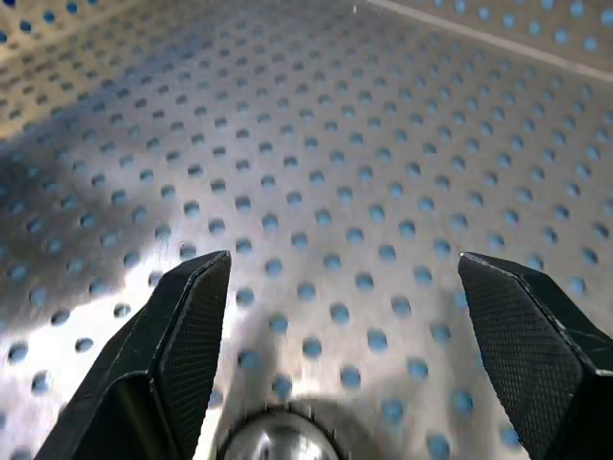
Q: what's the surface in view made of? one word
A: Metal
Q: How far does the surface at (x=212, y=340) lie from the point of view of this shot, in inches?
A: 3.2
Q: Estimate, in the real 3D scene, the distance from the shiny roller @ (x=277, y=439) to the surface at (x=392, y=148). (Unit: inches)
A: 5.1
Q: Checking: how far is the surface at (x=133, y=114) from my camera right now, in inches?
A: 7.6
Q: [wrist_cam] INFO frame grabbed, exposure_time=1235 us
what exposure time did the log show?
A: 1235 us
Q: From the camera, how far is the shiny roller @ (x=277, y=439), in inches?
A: 4.2
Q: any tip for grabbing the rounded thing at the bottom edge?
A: Close the fingers gently and evenly on its sides, since the shiny surface could slip.
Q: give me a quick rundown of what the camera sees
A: Two black gripper fingers reach in from the lower left and lower right over a shiny sheet covered in rows of small round holes. A rounded, shiny object is partly visible at the bottom edge between them. Raised perforated sides show along the top of the view.
